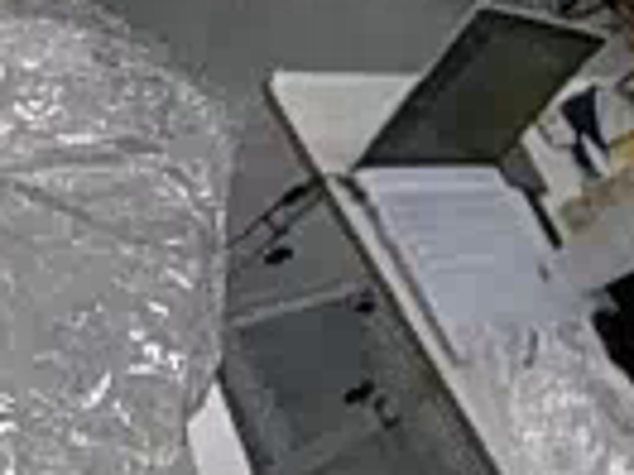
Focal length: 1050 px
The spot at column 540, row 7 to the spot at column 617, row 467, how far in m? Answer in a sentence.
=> As the crow flies, the spot at column 540, row 7 to the spot at column 617, row 467 is 3.95 meters.
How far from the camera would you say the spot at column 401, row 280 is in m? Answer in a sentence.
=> Along the camera's viewing axis, the spot at column 401, row 280 is 1.14 meters out.
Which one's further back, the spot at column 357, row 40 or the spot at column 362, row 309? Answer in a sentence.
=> Of the spot at column 357, row 40 and the spot at column 362, row 309, the one sitting further away is the spot at column 357, row 40.
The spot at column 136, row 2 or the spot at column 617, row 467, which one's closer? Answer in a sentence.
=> Checking the spot at column 617, row 467 against the spot at column 136, row 2, the one with less depth is the spot at column 617, row 467.
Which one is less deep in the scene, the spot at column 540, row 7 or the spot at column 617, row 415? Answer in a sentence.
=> Depth-wise, of the spot at column 540, row 7 and the spot at column 617, row 415, the nearer is the spot at column 617, row 415.
